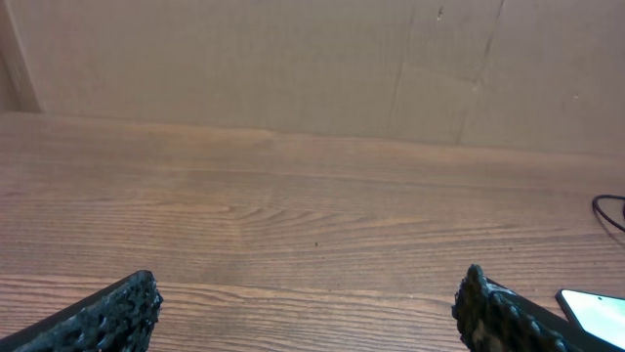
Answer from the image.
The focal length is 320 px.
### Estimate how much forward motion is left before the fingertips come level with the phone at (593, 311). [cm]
13.9 cm

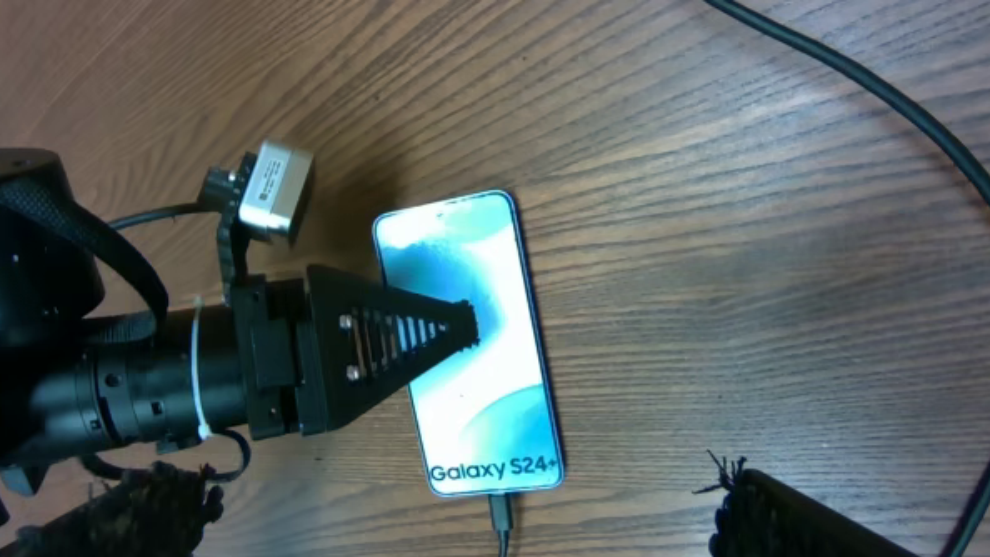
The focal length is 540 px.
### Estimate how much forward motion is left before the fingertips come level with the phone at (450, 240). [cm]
20.5 cm

